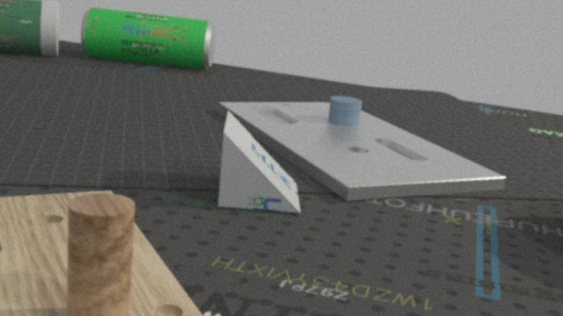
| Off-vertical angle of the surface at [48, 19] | 27° |
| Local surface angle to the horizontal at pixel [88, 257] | 90° |
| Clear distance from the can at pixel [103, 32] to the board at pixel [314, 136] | 17.4 cm |
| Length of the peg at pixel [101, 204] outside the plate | 4.2 cm |
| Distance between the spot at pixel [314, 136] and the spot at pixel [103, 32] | 33.8 cm |
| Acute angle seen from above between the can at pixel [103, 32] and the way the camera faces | 89° |
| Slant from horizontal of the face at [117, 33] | 79° |
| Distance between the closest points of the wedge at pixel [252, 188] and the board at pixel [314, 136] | 1.6 cm |
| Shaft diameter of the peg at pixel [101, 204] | 2.0 cm |
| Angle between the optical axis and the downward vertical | 74° |
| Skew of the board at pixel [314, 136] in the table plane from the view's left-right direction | 65° |
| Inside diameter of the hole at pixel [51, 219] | 1.0 cm |
